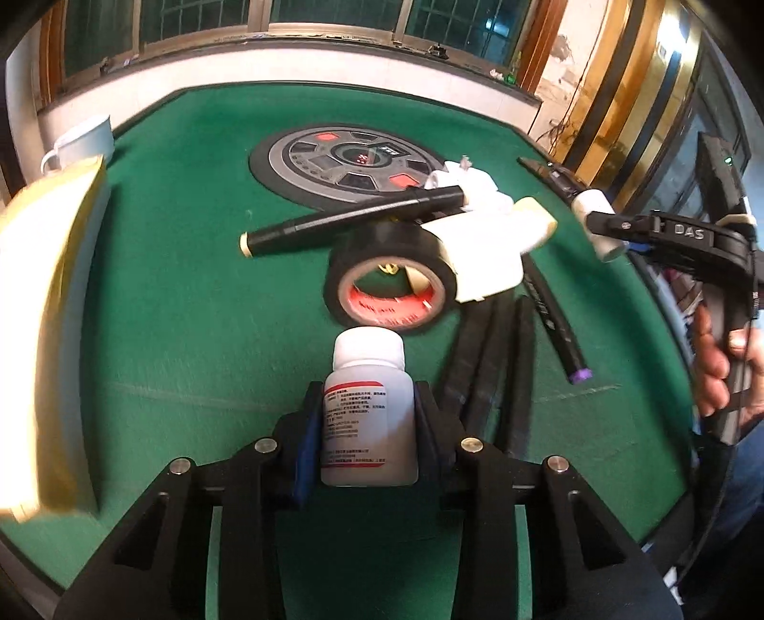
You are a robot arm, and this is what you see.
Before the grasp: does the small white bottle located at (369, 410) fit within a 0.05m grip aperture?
yes
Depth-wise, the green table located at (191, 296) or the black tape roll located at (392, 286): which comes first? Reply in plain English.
The nearer one is the green table.
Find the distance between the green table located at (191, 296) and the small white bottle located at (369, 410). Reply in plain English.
Around 0.119m.
